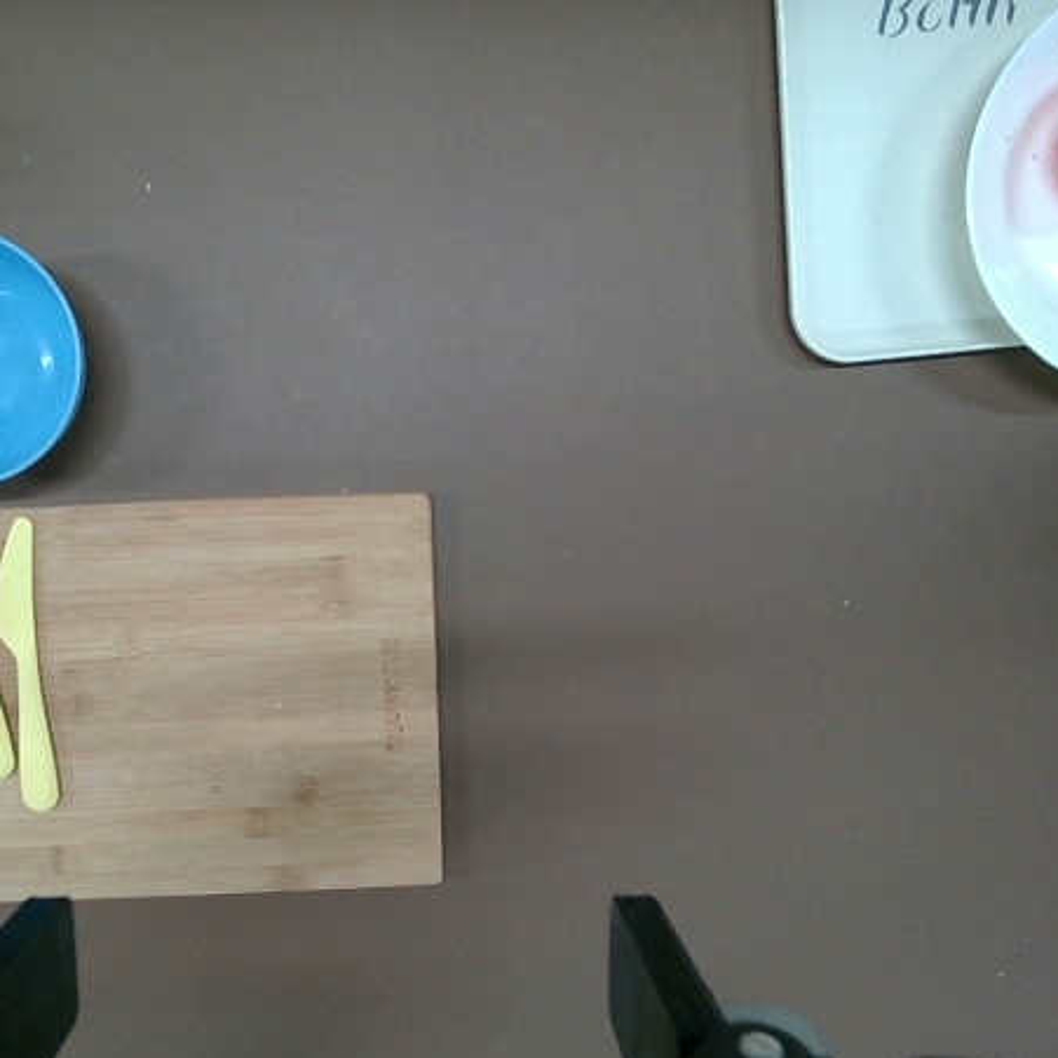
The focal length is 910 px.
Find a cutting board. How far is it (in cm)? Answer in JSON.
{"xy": [240, 646], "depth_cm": 53.3}
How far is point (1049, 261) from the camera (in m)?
0.530
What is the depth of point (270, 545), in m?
0.527
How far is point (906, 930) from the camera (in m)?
0.580
